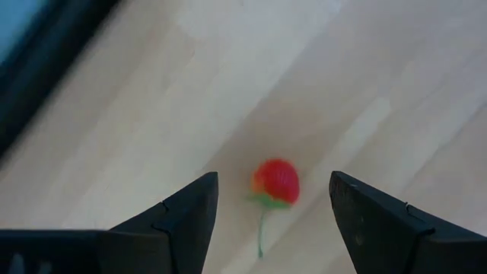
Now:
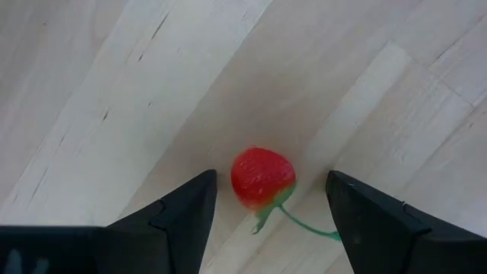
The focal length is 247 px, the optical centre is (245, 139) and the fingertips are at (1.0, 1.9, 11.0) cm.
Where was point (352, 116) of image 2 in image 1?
[351, 145]
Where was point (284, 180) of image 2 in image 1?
[290, 189]
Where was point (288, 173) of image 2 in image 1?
[294, 185]
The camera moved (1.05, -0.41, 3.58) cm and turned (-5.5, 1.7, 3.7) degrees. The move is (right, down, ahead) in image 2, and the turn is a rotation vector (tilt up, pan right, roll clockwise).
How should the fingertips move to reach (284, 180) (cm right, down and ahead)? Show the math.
Same point in image 1: (290, 189)
Lens distortion: small
With the camera's turn undone = (290, 189) rotated by (5.5, -1.7, -3.7) degrees = (284, 162)
Disparity in y = 162 - 180 = -18 px
Pixels from centre = 162 - 139 = 23 px
Depth = (focal length * move down - pixels from centre * move ahead) / disparity = (247 * (-0.41) - 23 * 3.58) / (-18) = (-101.27 - 82.34) / (-18) = -183.61 / (-18) = 10.2 cm
Right of the camera = (x - centre x) * depth / focal length = (284 - 245) * 10.2 / 247 = 1.6 cm
Down from the camera = (y - centre y) * depth / focal length = (180 - 139) * 10.2 / 247 = 1.7 cm
Offset = (right, down, depth) - fingertips = (1.6, 1.7, 10.2) - (1.0, 1.9, 11.0) = (0.6, -0.2, -0.8) cm
Between the fingers? yes
